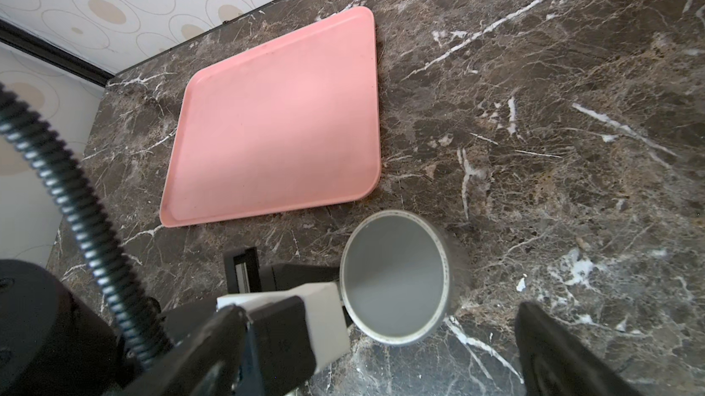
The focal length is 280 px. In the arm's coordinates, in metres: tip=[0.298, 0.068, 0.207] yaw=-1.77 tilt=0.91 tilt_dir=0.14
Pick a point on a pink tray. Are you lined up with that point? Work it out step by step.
Pink tray: pixel (276, 142)
Going straight down, the gripper lands at: (435, 299)
Error right in the picture ≈ -0.237 m
Error up in the picture ≈ 0.181 m
Picture right, in the arm's axes = (cos(yaw), sin(yaw)) = (cos(-1.77), sin(-1.77)) = (-0.198, -0.980)
Picture up, in the arm's axes = (-sin(yaw), cos(yaw)) = (0.980, -0.198)
Move = error right × picture right + error up × picture up = -0.237 × (-0.198, -0.980) + 0.181 × (0.980, -0.198) = (0.224, 0.196) m
Target = tip + move = (0.298, 0.068) + (0.224, 0.196) = (0.522, 0.264) m
Distance to move = √(0.224² + 0.196²) = 0.298 m
Lined up (within 0.02 m)? 0.298 ≥ 0.02, so no
